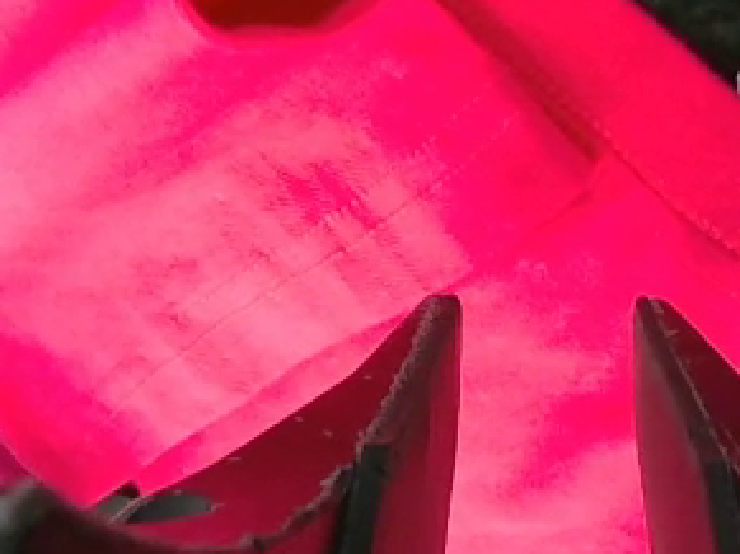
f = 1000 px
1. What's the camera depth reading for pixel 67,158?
195 mm
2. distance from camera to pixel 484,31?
154 mm
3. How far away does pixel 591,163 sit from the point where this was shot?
158 mm
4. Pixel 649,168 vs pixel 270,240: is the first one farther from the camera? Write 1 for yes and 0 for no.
0
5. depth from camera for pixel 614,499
202 mm
